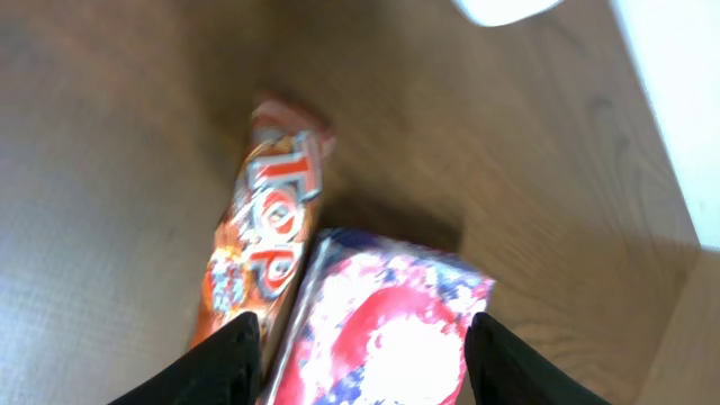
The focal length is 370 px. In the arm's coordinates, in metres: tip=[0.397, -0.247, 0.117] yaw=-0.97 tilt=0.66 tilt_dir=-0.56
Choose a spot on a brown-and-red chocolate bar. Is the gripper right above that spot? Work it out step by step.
Brown-and-red chocolate bar: at (268, 218)
Spot straight below the gripper: (230, 229)
Gap right in the image ≈ 0.016 m
Gap up in the image ≈ 0.006 m
Image right, in the arm's axes = (cos(yaw), sin(yaw)) = (cos(-0.97), sin(-0.97)) = (0.565, -0.825)
Image up, in the arm's axes = (-sin(yaw), cos(yaw)) = (0.825, 0.565)
Move = gap right * image right + gap up * image up = 0.016 * (0.565, -0.825) + 0.006 * (0.825, 0.565) = (0.014, -0.010) m
New position = tip + move = (0.397, -0.247) + (0.014, -0.010) = (0.411, -0.257) m
Length of the move = sqrt(0.014^2 + (-0.010)^2) = 0.017 m
Lined up (within 0.02 m)? 0.017 < 0.02, so yes
